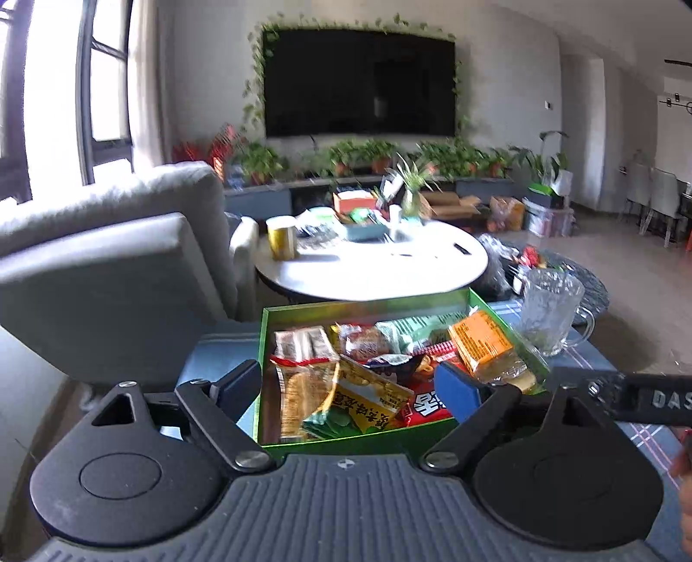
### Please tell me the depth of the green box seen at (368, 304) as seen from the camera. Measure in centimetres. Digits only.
40.0

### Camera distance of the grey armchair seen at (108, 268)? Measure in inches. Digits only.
15.1

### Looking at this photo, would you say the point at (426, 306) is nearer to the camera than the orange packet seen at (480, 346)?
No

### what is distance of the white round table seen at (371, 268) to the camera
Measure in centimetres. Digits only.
88.0

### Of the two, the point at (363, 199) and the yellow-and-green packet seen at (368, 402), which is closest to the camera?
yellow-and-green packet seen at (368, 402)

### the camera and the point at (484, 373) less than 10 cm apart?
No

